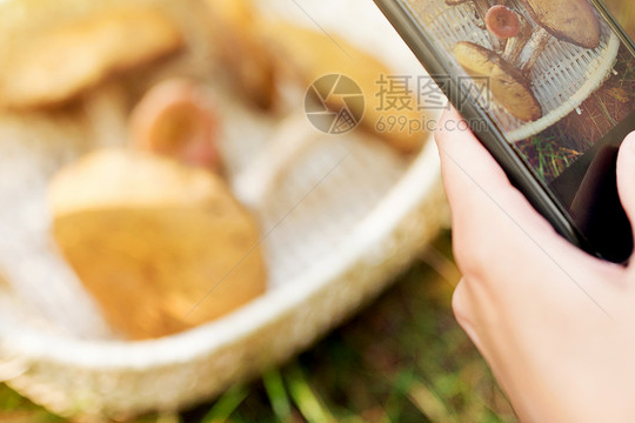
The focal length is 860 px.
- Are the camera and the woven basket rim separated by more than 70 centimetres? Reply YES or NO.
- NO
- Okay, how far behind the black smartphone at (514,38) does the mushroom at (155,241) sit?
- 8.1 centimetres
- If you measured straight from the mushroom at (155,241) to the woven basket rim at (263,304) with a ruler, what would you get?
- 5.4 centimetres
